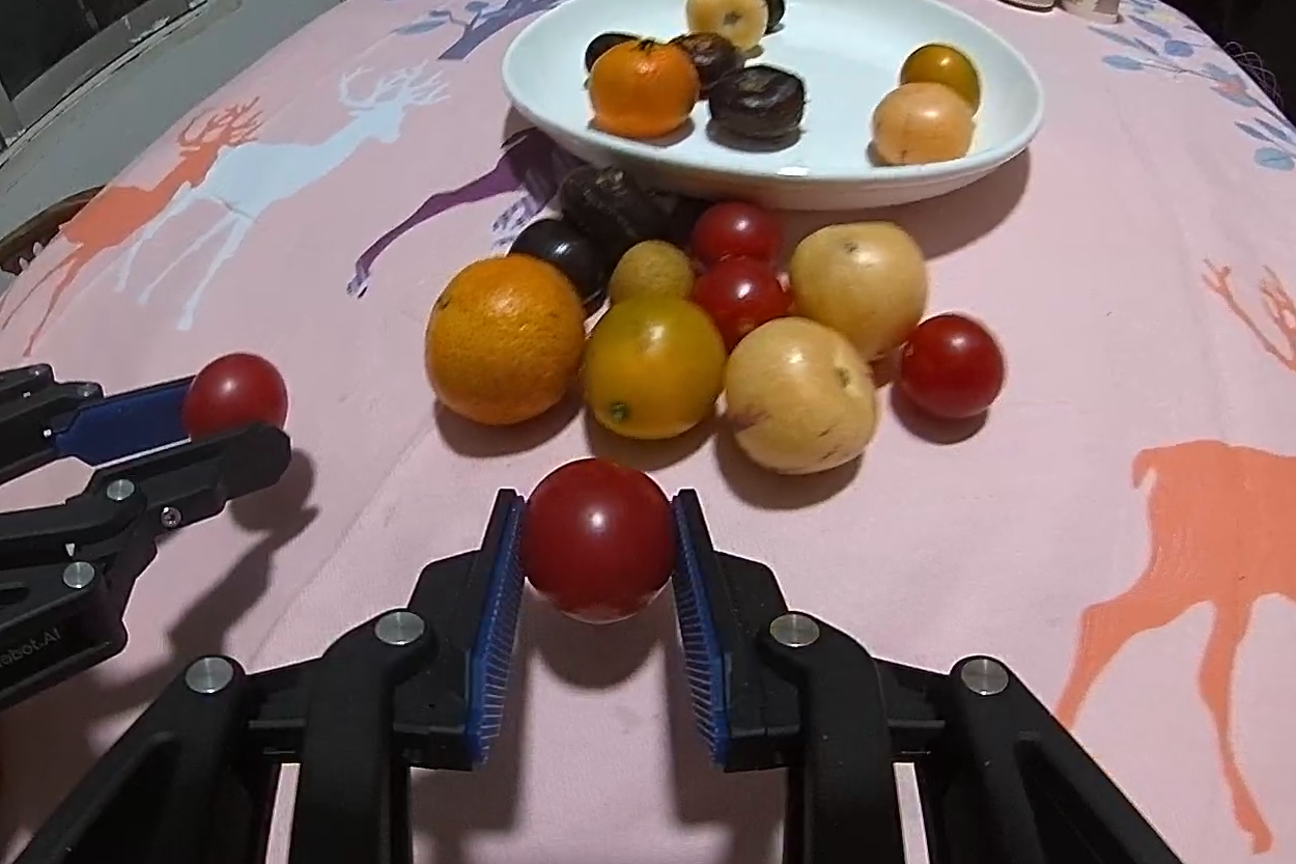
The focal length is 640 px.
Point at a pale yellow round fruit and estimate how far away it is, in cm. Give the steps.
Pixel: (799, 387)
Opposite edges: (768, 322), (826, 469)
Size in the image = √((826 − 768)² + (469 − 322)²) = 158 px
Physical size ≈ 3.7 cm
Distance = focal length × physical size / size in the image = 640 × 3.7 / 158 = 15.0 cm
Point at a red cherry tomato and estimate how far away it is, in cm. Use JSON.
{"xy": [597, 532], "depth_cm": 10.8}
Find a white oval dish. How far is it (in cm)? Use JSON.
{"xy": [845, 36], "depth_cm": 31.9}
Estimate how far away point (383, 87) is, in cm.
37.0
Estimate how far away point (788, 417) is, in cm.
13.7
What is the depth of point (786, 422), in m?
0.137
